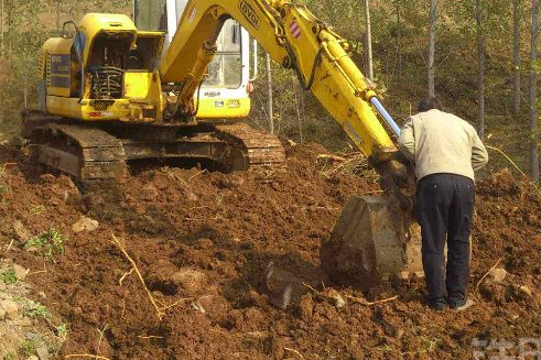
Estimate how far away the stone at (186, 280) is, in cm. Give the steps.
Endpoints: (171, 279), (207, 279)
Real size ≈ 31.2 cm
Size in pixels = 207 − 171 = 36 px
Focal length ≈ 830 px
Depth = focal length × real size / size in pixels = 830 × 31.2 / 36 = 719.3 cm
